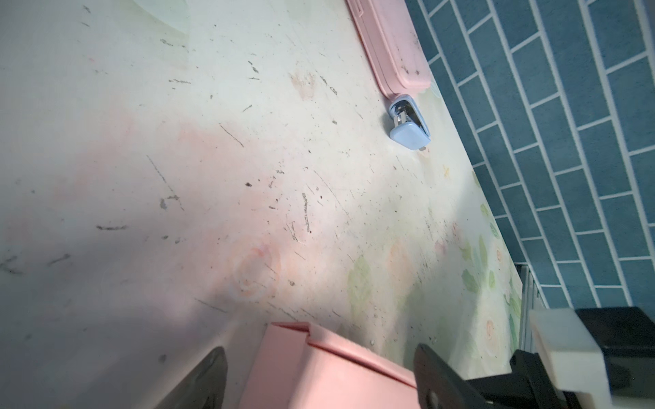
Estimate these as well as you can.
Along where the gripper points, the separation between its tips and the pink case at x=383, y=20 is 10 inches.
Taken left-right from the claw, the pink case at x=383, y=20 is located 3 inches right.
In the gripper's frame, the pink case at x=383, y=20 sits relative to its pointing line, up or down, at 6 inches up.
